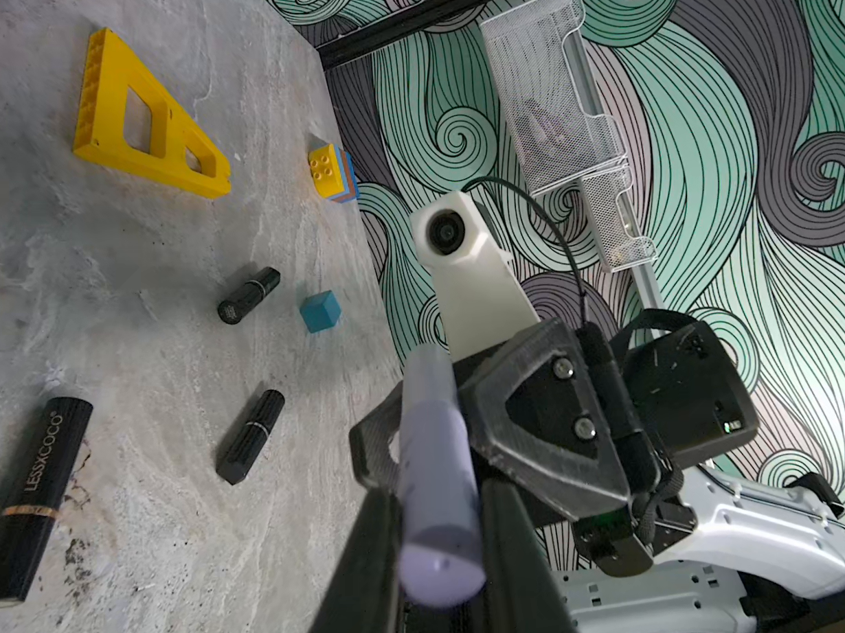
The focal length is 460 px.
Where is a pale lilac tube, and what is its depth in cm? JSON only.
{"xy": [442, 573], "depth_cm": 6.7}
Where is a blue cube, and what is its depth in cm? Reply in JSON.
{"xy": [322, 304], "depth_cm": 50.0}
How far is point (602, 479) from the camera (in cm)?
16.3
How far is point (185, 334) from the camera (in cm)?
33.5
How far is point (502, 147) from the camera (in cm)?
80.6
